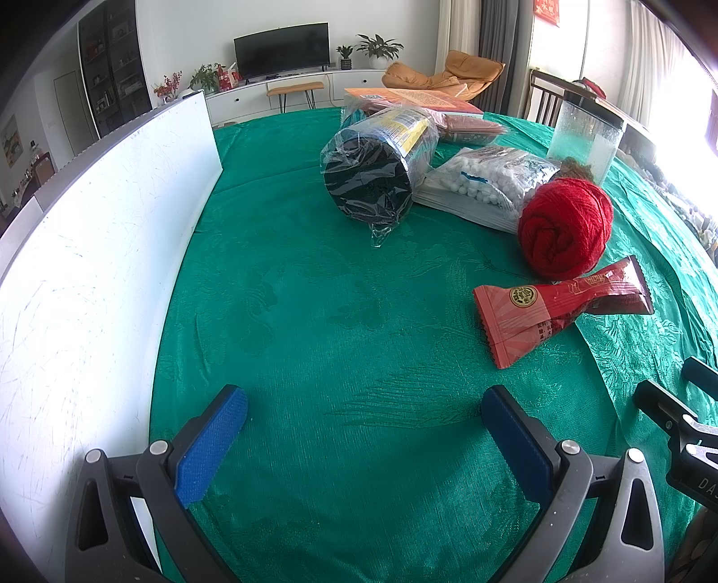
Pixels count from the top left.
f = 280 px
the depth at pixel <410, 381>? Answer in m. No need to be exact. 0.12 meters from the camera.
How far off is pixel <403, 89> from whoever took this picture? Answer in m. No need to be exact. Approximately 0.40 meters.
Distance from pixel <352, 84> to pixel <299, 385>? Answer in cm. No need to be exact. Roughly 280 centimeters.
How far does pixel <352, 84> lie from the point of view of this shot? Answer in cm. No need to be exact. The depth is 195 centimeters.
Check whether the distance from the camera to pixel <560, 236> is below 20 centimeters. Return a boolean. true
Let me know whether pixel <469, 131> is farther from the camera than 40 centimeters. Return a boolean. false
